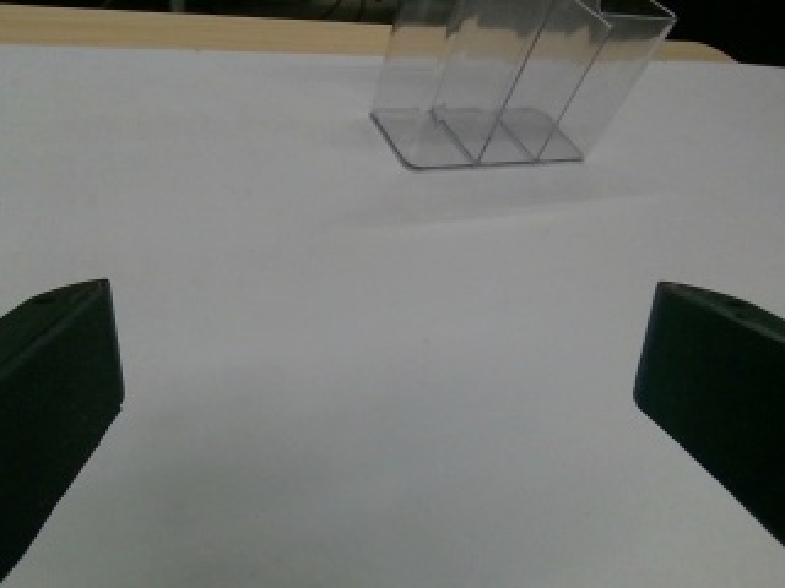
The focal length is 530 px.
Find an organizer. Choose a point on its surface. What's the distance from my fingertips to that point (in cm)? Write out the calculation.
Where the fingertips would meet: at (391, 324), depth ~ 11.2 cm
Organizer: at (511, 72), depth ~ 25.3 cm
Ahead = object depth - fingertip depth = 25.3 - 11.2 = 14.1 cm
Right of the fingertips ~ 7.1 cm
Down from the fingertips ~ -11.2 cm
Straight-line distance = sqrt(ahead**2 + right**2 + down**2) = sqrt(14.1**2 + 7.1**2 + (-11.2)**2) = 19.4 cm
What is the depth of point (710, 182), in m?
0.333
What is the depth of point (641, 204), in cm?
30.0
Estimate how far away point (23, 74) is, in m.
0.272
